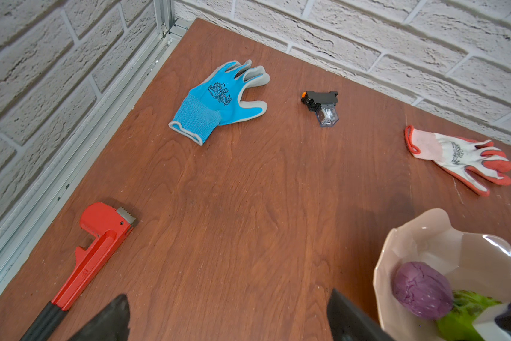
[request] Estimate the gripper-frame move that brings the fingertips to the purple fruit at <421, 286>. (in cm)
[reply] 23.5cm to the right / 12.9cm down / 10.5cm forward.
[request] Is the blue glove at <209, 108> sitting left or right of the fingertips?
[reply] Left.
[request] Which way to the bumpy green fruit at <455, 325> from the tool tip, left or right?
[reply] Right.
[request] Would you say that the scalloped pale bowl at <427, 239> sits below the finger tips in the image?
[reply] No.
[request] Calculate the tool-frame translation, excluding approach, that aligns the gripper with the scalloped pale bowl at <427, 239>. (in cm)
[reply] 29.4cm to the right / 11.6cm down.
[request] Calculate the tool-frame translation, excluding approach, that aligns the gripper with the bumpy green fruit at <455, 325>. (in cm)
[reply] 27.8cm to the right / 16.9cm down.
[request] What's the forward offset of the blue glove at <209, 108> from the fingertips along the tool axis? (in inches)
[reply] 12.2in.
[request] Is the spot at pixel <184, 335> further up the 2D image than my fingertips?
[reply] No.
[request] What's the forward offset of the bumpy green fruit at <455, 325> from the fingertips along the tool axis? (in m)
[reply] 0.085m.
